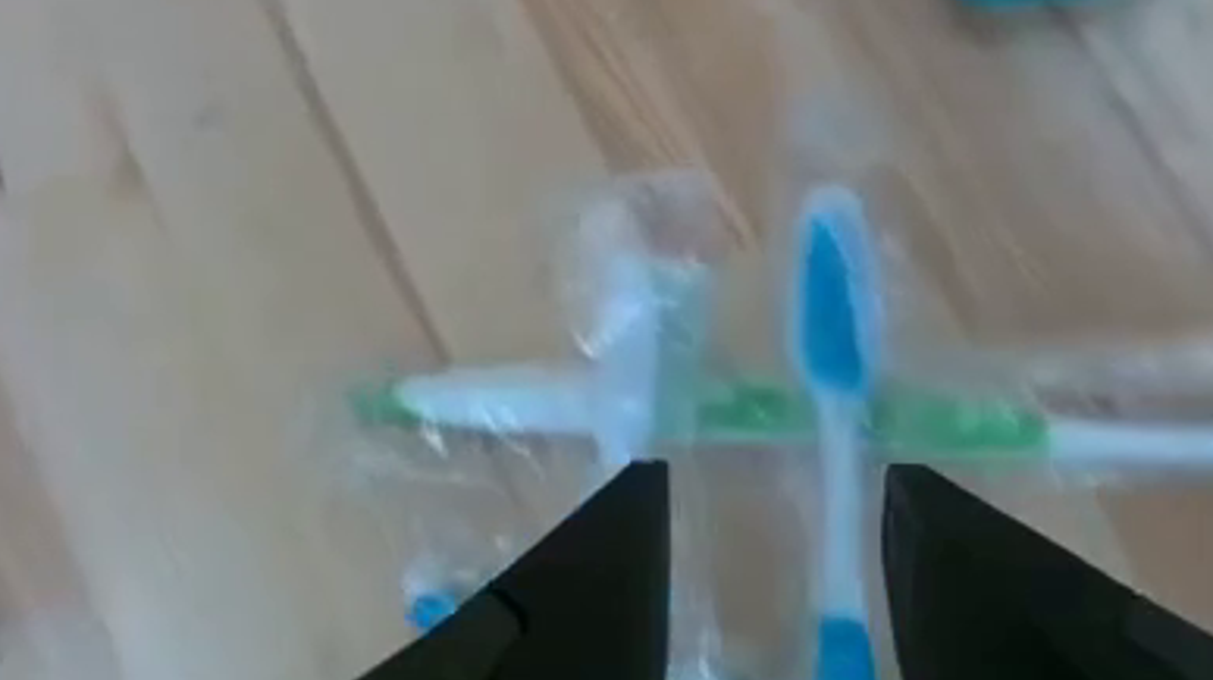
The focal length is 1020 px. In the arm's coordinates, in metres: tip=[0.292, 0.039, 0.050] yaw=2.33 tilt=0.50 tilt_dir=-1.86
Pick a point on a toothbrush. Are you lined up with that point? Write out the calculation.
Toothbrush: at (838, 311)
Where the gripper would land: (844, 472)
Error right in the picture ≈ -0.001 m
Error up in the picture ≈ 0.027 m
Picture right, in the arm's axes = (cos(yaw), sin(yaw)) = (cos(2.33), sin(2.33)) = (-0.688, 0.725)
Picture up, in the arm's axes = (-sin(yaw), cos(yaw)) = (-0.725, -0.688)
Move = error right · picture right + error up · picture up = -0.001 · (-0.688, 0.725) + 0.027 · (-0.725, -0.688) = (-0.019, -0.019) m
Goal = tip + move = (0.292, 0.039) + (-0.019, -0.019) = (0.273, 0.020) m
Distance to move = √((-0.019)² + (-0.019)²) = 0.027 m
Lined up (within 0.02 m)? 0.027 ≥ 0.02, so no
